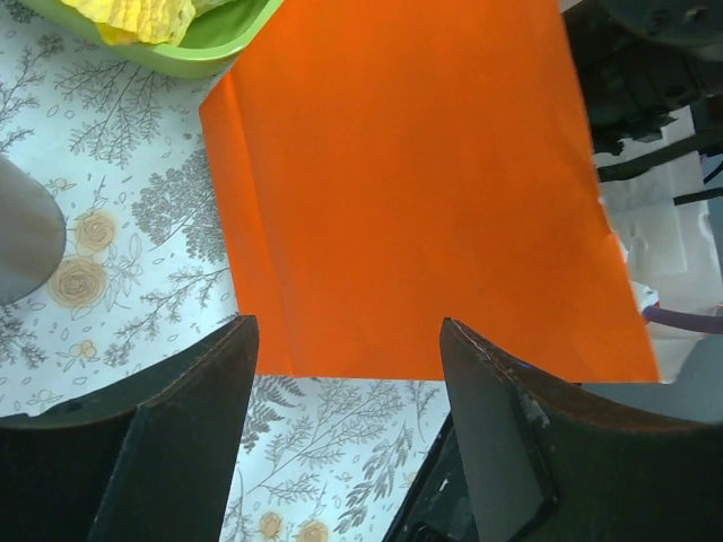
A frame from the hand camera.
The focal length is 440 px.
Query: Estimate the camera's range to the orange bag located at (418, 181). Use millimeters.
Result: Its depth is about 200 mm.
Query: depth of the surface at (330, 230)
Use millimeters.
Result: Close to 252 mm.
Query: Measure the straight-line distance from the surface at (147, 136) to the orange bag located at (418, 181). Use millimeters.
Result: Estimated: 263 mm.
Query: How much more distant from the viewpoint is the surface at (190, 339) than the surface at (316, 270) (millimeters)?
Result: It's 90 mm deeper.
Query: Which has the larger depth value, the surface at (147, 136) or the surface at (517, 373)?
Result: That's the surface at (147, 136).
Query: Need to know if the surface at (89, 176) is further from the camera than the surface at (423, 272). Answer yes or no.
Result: yes
